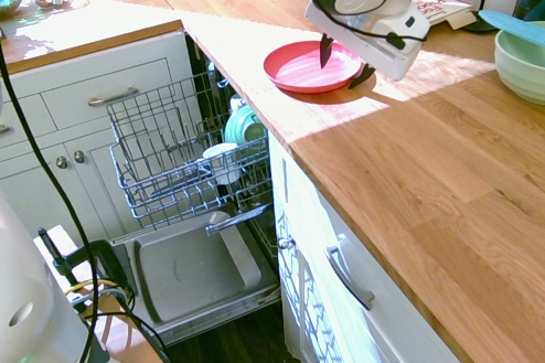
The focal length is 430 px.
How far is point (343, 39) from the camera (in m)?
0.73
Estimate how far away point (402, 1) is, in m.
0.60
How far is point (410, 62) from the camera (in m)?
0.67
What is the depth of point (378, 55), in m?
0.70
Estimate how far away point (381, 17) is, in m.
0.62
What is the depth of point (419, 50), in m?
0.67
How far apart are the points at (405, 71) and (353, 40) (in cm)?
9.9
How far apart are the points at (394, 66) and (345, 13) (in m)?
0.17
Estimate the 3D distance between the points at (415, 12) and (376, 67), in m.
0.11
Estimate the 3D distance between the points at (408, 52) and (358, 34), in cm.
9.5
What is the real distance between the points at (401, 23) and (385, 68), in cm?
9.4
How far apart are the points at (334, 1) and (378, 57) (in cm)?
19.2
